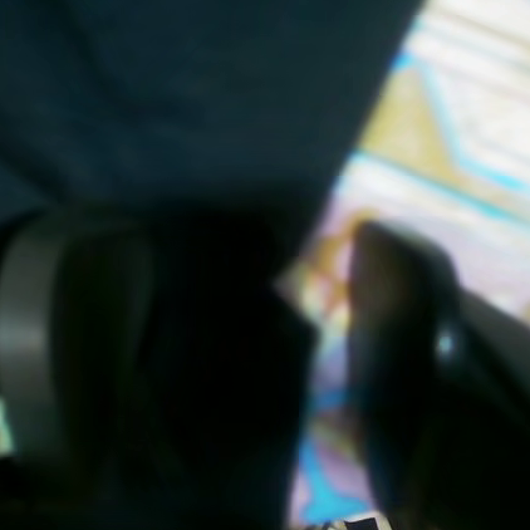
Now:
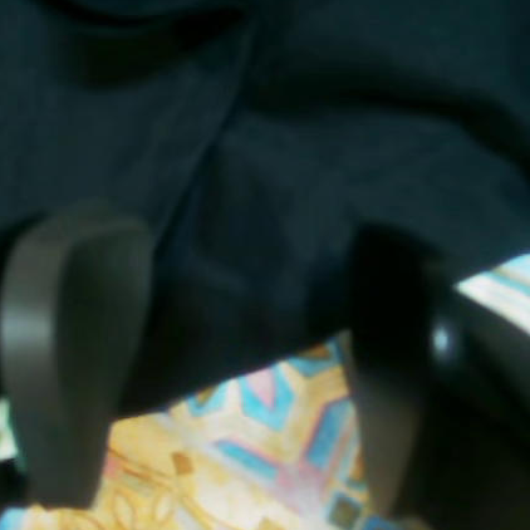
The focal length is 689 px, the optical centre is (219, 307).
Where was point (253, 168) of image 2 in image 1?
out of view
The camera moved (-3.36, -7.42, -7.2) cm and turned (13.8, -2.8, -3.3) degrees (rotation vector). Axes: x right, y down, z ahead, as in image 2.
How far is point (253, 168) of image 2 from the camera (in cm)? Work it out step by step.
Match in image 1: out of view, so can't triangulate
Depth by eye ≈ 17.6 cm
